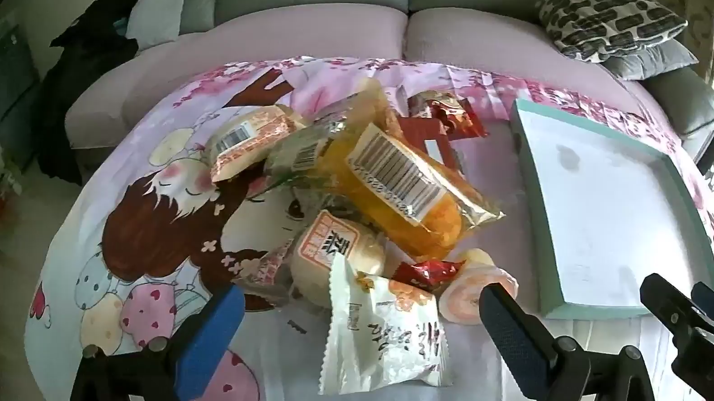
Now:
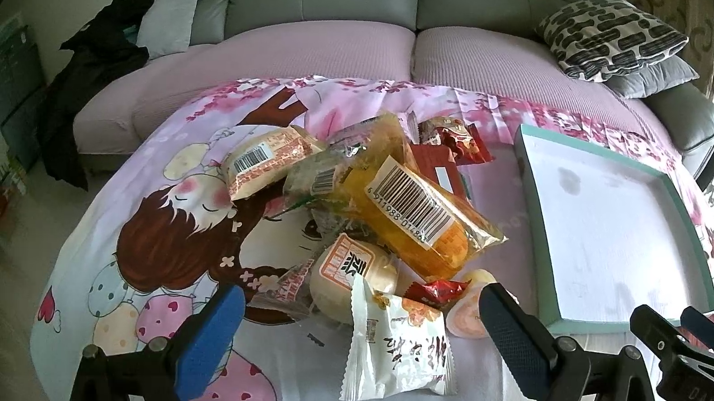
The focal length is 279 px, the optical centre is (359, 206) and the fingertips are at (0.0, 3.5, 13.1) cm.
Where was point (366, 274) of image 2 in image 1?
[349, 254]
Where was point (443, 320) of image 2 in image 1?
[435, 305]
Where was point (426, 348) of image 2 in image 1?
[416, 335]
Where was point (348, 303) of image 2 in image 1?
[328, 285]
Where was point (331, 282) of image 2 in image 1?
[311, 263]
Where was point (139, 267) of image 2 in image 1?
[123, 256]
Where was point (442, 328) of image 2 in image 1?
[434, 313]
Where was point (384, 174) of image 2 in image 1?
[365, 142]
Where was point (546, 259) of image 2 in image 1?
[547, 240]
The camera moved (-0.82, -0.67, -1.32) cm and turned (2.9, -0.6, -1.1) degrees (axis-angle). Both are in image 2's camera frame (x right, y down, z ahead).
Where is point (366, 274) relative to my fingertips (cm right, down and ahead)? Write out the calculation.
In image 1: (349, 254)
Lens distortion: small
With the camera's turn undone = (349, 254) rotated by (-2.9, 0.6, 1.1) degrees = (351, 268)
Disparity in x = 351 - 366 = -15 px
Pixels from centre = 351 - 359 = -8 px
Depth = (focal length * move right - pixels from centre * move ahead) / disparity = (279 * (-0.82) - (-8) * (-1.32)) / (-15) = (-228.78 - 10.56) / (-15) = -239.34 / (-15) = 16.0 cm
Right of the camera = (x - centre x) * depth / focal length = (366 - 359) * 16.0 / 279 = 0.4 cm
Down from the camera = (y - centre y) * depth / focal length = (274 - 206) * 16.0 / 279 = 3.9 cm
From the fingertips = (right, down, depth) - fingertips = (0.4, 3.9, 16.0) - (0.0, 3.5, 13.1) = (0.4, 0.4, 2.9) cm
Between the fingers? no
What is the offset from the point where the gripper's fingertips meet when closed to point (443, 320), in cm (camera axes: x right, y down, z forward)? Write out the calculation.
In image 1: (435, 305)
Lens distortion: small
With the camera's turn undone = (435, 305) rotated by (-2.9, 0.6, 1.1) degrees = (438, 323)
Disparity in x = 438 - 443 = -5 px, too small to triangulate
Estimated depth ~ 15.6 cm
Right of the camera ~ 5.1 cm
Down from the camera ~ 7.1 cm
From the fingertips = (right, down, depth) - fingertips = (5.1, 7.1, 15.6) - (0.0, 3.5, 13.1) = (5.1, 3.6, 2.5) cm
Between the fingers? no
